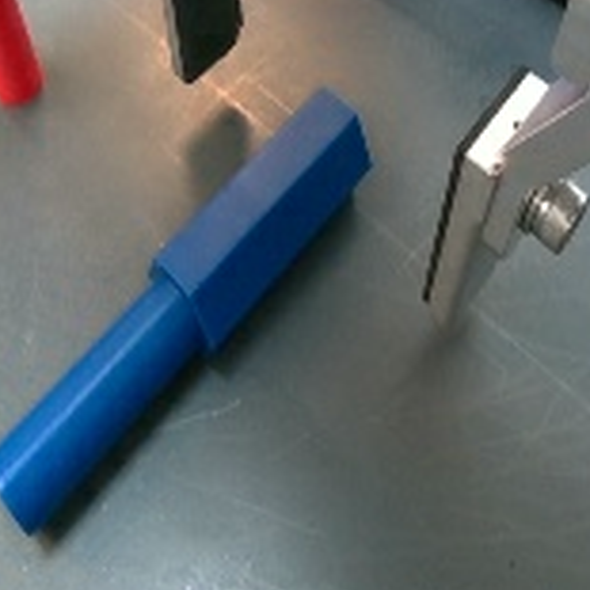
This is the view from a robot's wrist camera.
measured depth of pixel (215, 146):
16.8 cm
pixel (485, 74) depth:
17.9 cm
further back: pixel (519, 534) or pixel (20, 340):
pixel (20, 340)
